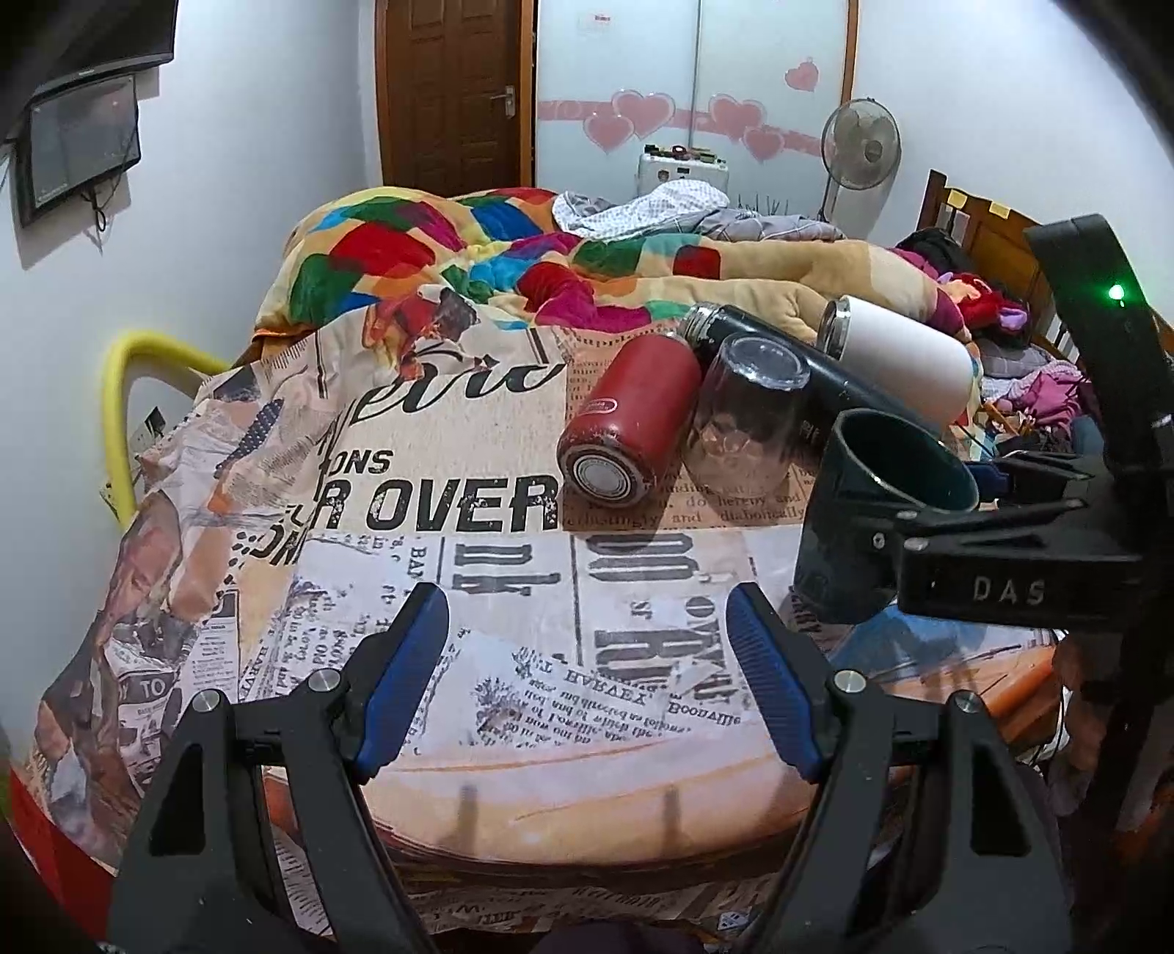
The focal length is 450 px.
the red bottle width across = 5.6 cm
the fan z-depth = 113.7 cm
range to the colourful blanket = 59.4 cm
the red bottle z-depth = 22.1 cm
